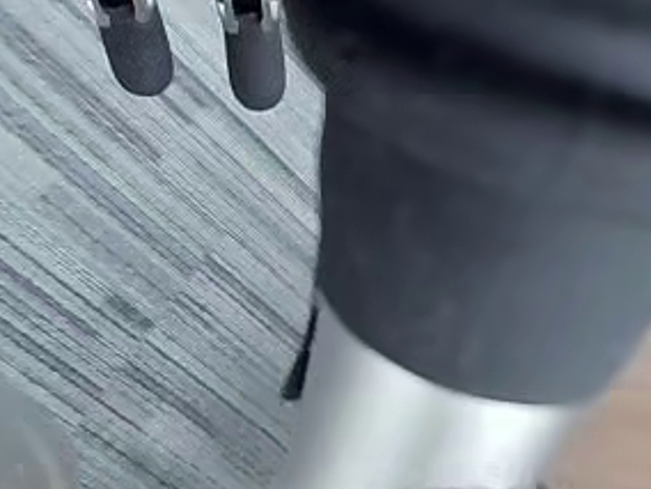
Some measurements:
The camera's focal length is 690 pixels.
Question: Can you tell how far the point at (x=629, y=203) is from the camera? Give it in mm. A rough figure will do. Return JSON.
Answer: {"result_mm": 58}

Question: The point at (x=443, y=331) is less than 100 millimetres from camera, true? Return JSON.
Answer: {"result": true}

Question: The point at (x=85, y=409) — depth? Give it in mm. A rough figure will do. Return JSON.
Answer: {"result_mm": 572}

